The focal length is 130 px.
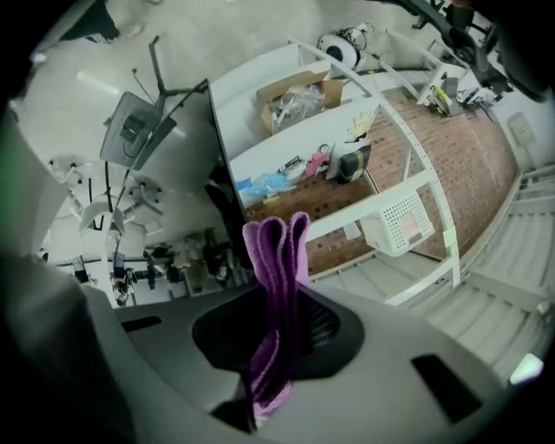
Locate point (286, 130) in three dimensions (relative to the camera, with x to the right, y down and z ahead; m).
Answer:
(0.023, -0.382, 0.507)

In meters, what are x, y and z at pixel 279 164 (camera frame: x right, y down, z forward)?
(-0.009, -0.304, 0.701)

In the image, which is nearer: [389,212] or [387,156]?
[389,212]

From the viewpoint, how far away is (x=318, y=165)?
2.655 feet

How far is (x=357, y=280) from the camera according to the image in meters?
0.727

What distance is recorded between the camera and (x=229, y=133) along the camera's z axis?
0.806 m

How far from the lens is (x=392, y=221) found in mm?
444

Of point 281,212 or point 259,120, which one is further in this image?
point 281,212

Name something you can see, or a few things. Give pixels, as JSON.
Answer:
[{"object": "folded purple cloth", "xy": [275, 248]}]

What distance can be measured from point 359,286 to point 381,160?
3.553ft

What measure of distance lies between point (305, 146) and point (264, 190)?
34.3cm

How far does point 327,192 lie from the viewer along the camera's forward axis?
3.582ft

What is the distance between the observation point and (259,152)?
0.561 metres

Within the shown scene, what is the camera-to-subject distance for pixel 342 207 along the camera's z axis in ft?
3.477

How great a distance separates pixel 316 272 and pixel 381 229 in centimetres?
75.3

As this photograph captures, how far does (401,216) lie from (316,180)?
2.571 feet

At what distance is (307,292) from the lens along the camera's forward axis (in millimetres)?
87

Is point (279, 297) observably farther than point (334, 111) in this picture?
No
